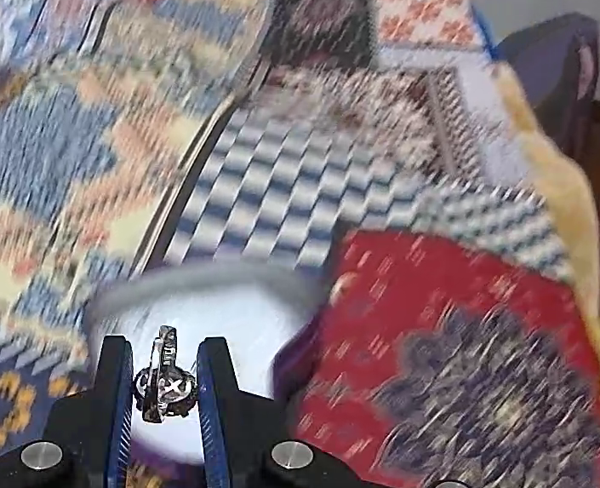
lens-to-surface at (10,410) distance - 19.8 cm.
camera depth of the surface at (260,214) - 29.7 cm.
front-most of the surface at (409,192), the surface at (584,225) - The surface at (409,192).
